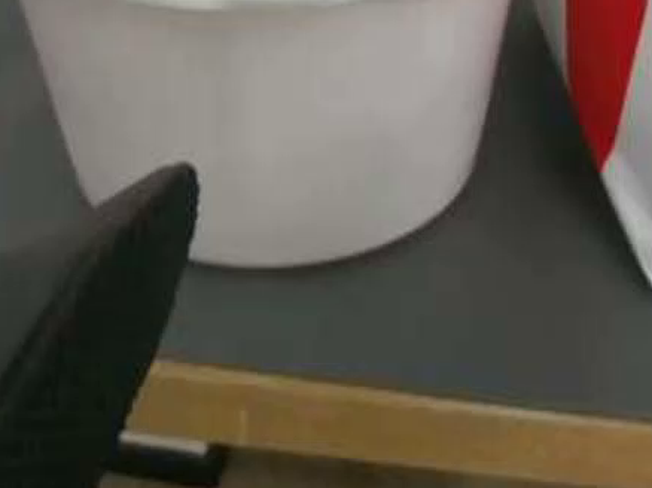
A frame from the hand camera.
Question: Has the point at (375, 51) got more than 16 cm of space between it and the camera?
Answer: Yes.

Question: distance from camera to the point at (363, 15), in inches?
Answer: Around 10.3 in.

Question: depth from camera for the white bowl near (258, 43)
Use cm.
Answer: Around 26.2 cm.

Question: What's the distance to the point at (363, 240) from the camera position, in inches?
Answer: Around 12.3 in.

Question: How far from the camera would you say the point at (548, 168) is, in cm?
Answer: Around 38.2 cm.

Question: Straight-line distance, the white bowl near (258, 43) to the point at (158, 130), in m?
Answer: Around 0.049 m.

